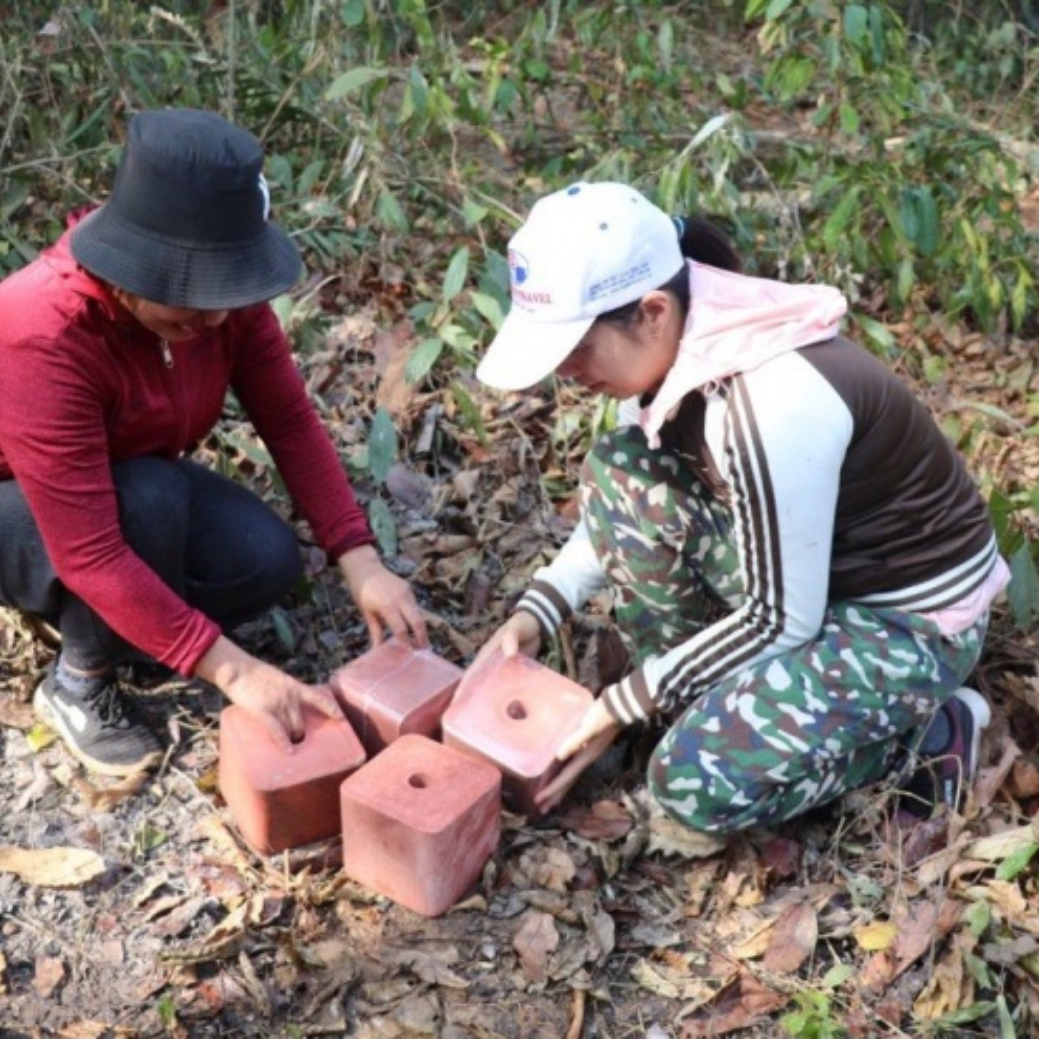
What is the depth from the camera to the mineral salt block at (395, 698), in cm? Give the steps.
Opposite edges: (351, 726), (458, 666)
Physical span across the line of sight ≈ 20.7 cm
Apparent span = √((458 - 351)² + (726 - 666)²) = 123 px
Focal length ≈ 1400 px
Distance from the camera = focal length × physical span / apparent span = 1400 × 20.7 / 123 = 235.6 cm
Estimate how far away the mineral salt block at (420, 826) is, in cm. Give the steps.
Opposite edges: (422, 735), (424, 916)
Physical span across the line of sight ≈ 28.0 cm
Apparent span = √((424 - 422)² + (916 - 735)²) = 181 px
Distance from the camera = focal length × physical span / apparent span = 1400 × 28.0 / 181 = 216.6 cm
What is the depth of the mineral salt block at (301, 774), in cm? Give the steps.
Opposite edges: (218, 757), (366, 757)
Physical span across the line of sight ≈ 24.0 cm
Apparent span = 366 - 218 = 148 px
Distance from the camera = focal length × physical span / apparent span = 1400 × 24.0 / 148 = 227.0 cm
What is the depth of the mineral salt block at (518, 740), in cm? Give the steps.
Opposite edges: (575, 681), (510, 806)
Physical span across the line of sight ≈ 23.7 cm
Apparent span = √((575 - 510)² + (806 - 681)²) = 141 px
Distance from the camera = focal length × physical span / apparent span = 1400 × 23.7 / 141 = 235.3 cm
